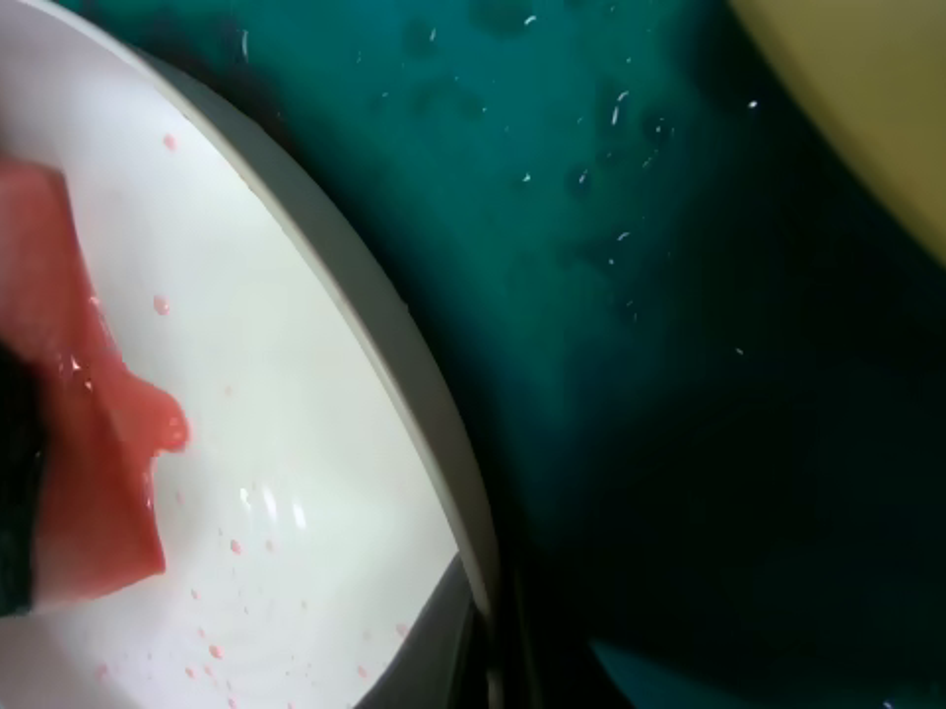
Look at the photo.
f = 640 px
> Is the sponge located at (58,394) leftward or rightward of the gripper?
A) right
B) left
B
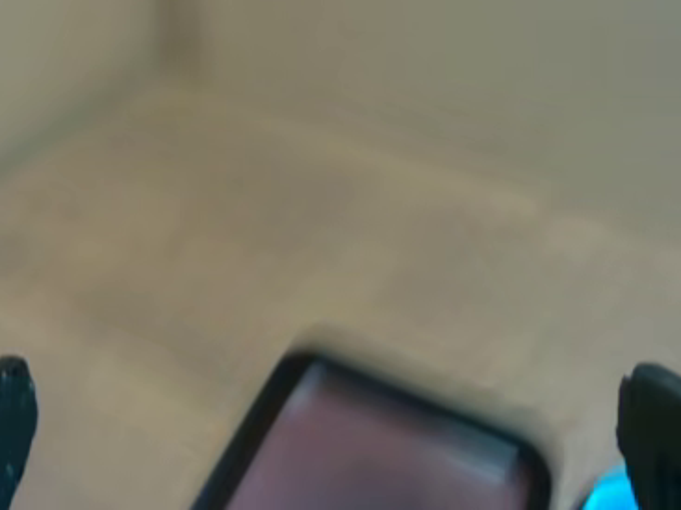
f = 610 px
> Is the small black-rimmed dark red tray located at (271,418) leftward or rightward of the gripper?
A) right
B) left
B
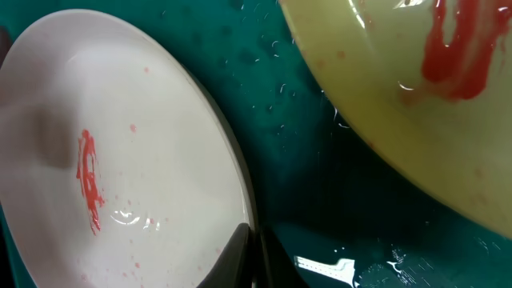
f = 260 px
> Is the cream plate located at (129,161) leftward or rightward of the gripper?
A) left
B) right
A
